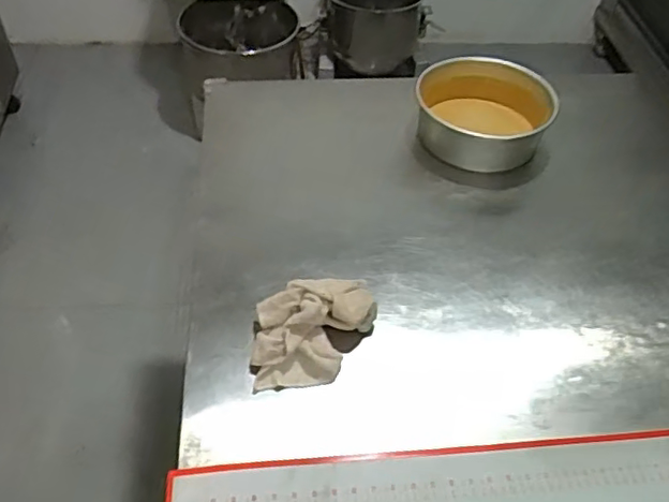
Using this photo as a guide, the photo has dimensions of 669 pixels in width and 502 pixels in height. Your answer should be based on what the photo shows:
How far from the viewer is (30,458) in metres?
1.46

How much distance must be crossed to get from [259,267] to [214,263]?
6.2 centimetres

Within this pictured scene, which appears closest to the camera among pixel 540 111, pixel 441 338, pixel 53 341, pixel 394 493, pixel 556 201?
pixel 394 493

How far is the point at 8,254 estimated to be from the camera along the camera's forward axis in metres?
1.99

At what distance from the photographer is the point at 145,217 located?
6.650 feet

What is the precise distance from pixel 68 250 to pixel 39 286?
156 millimetres

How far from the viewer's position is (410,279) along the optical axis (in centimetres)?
83.3

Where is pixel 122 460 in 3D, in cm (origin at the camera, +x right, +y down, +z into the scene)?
(-49.0, 48.5, 147.7)

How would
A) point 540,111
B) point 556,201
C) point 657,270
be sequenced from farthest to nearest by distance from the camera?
point 540,111, point 556,201, point 657,270

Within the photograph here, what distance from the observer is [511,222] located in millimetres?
937

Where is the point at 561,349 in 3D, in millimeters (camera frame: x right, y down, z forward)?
(277, 120, 779)

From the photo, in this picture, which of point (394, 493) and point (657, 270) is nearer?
point (394, 493)

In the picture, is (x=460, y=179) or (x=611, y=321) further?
(x=460, y=179)

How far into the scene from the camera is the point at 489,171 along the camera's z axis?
992 mm

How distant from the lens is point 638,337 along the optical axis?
78.6cm

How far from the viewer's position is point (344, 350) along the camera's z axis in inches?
29.84

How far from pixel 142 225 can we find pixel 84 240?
0.19 m

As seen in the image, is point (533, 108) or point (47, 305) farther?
point (47, 305)

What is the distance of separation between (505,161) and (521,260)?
0.604 feet

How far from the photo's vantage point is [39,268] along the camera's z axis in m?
1.94

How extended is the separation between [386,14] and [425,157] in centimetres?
128.9

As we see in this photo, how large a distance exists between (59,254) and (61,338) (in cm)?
34.7

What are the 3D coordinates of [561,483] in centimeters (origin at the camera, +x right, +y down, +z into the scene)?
(23.6, 24.2, 66.5)
